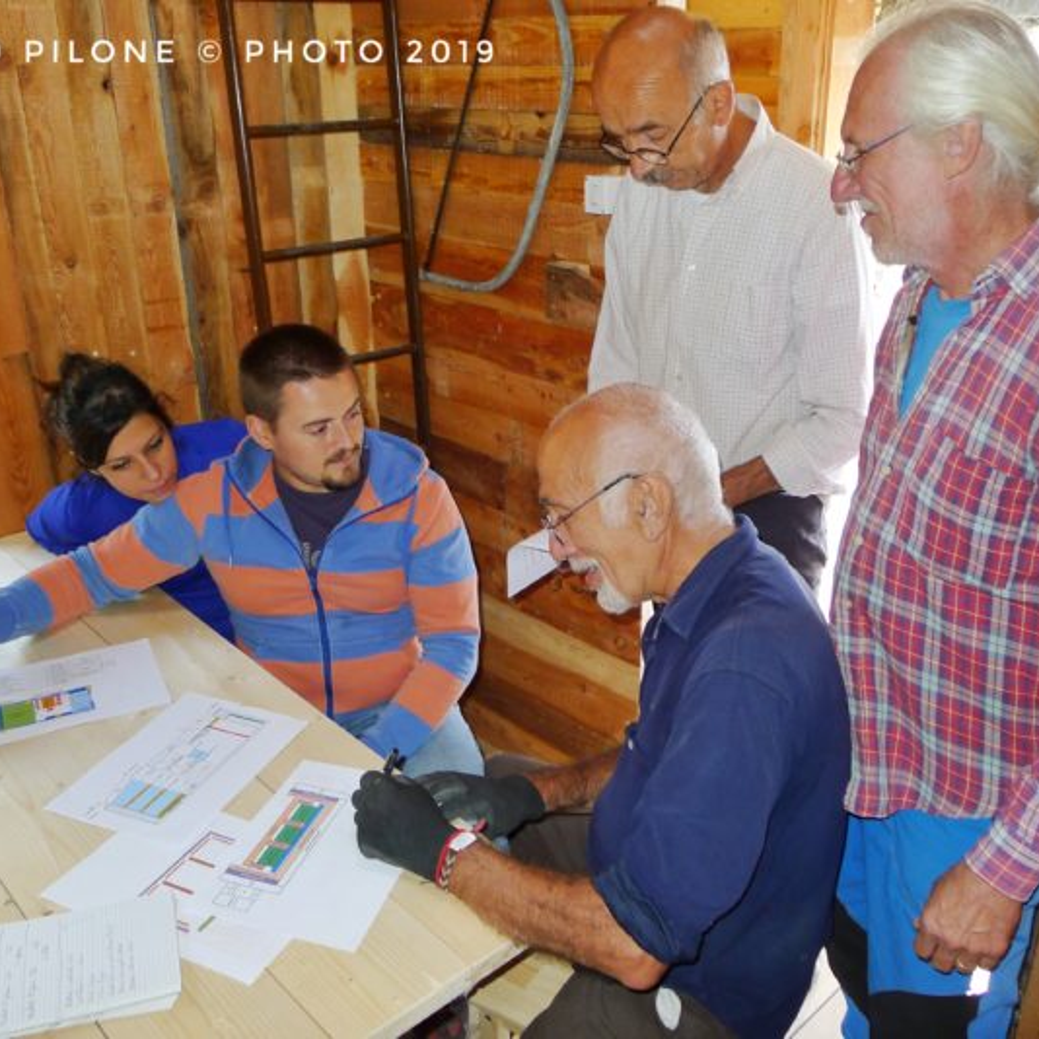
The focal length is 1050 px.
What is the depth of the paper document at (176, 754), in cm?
158.3
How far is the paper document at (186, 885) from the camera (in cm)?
135.4
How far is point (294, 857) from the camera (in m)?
1.35
